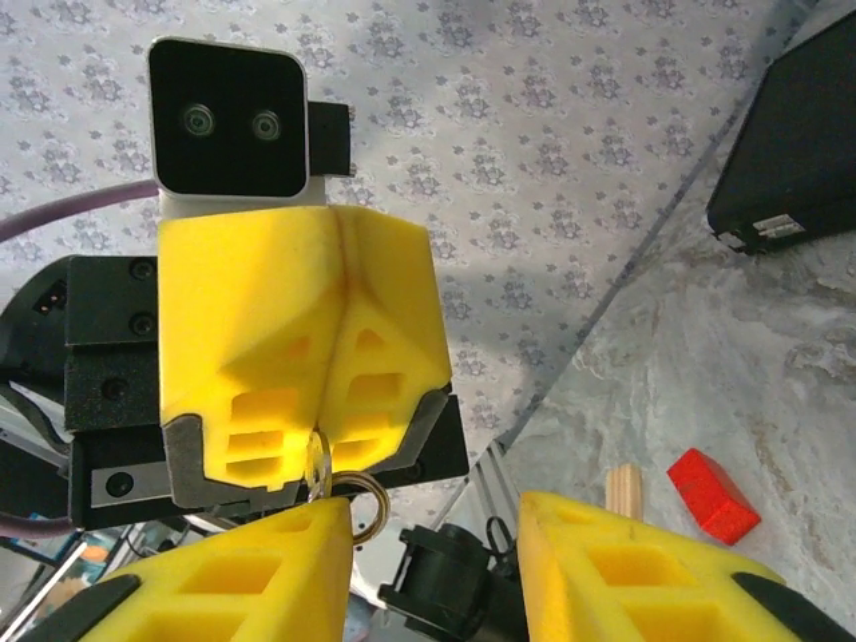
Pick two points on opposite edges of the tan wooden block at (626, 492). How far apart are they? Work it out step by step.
Physical size: about 3.2 cm
Edges: (605, 492), (642, 492)
Size in pixels = 642 - 605 = 37 px
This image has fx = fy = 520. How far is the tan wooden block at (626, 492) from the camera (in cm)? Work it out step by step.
Distance = focal length * physical size / size in pixels = 520 * 3.2 / 37 = 45.0 cm
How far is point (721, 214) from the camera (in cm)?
45.6
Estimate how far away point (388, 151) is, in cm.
67.2
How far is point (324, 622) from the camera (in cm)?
7.4
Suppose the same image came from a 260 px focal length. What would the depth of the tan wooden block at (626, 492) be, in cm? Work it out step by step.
Distance = focal length * physical size / size in pixels = 260 * 3.2 / 37 = 22.5 cm
